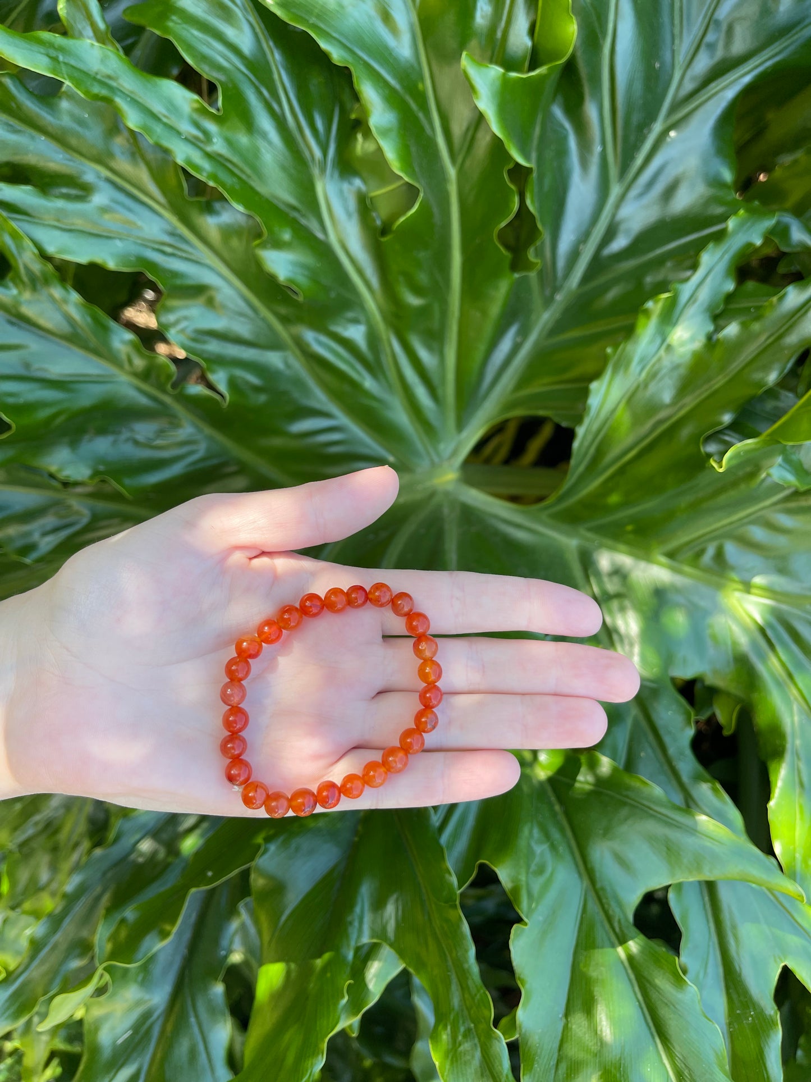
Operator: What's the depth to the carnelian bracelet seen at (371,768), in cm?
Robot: 29.4 centimetres
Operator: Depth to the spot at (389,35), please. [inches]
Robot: 10.7 inches
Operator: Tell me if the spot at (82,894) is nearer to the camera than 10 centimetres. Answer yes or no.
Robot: no
